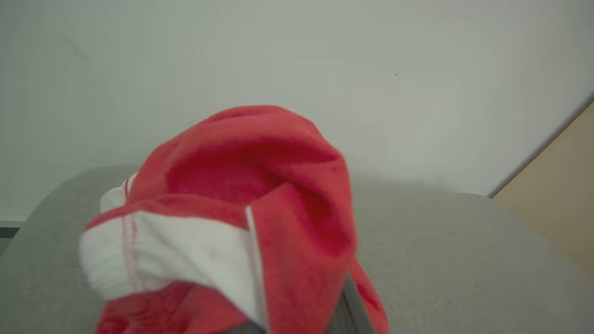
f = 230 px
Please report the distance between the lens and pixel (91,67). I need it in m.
0.311 meters
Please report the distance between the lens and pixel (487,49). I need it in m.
0.414 meters
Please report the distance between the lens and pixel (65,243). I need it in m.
0.213 meters
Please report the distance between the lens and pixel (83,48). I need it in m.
0.295 meters
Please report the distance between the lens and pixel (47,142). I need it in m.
0.361 meters
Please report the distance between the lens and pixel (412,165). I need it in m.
0.593 meters
